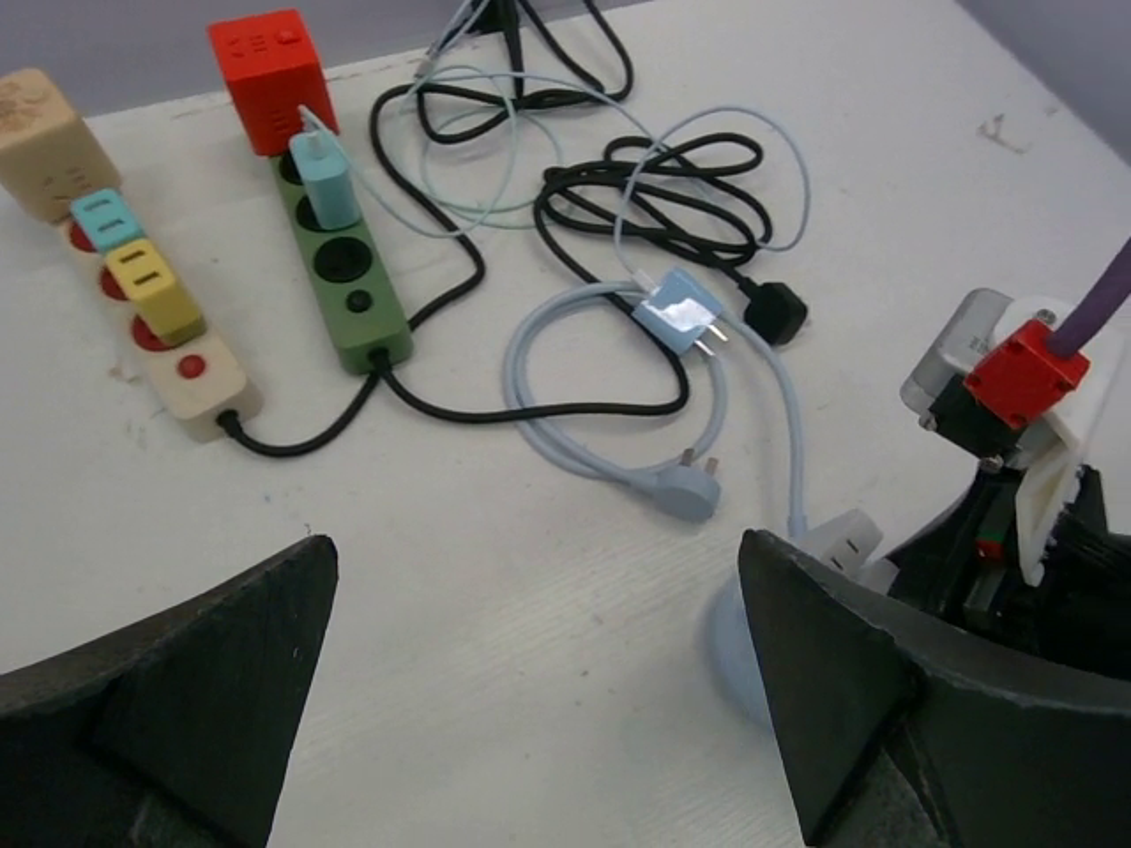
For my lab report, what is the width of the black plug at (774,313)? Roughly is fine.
34 millimeters
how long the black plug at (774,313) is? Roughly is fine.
52 millimeters
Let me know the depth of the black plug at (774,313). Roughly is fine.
450 millimeters
